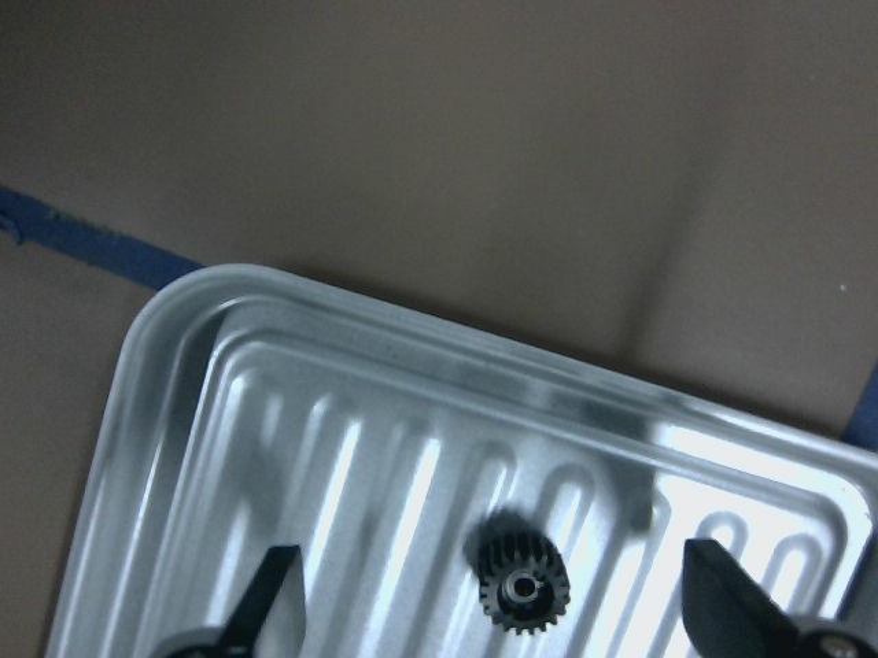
(1) Which is closer, the bearing gear or the ribbed silver tray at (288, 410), to the gripper fingertips?
Solution: the bearing gear
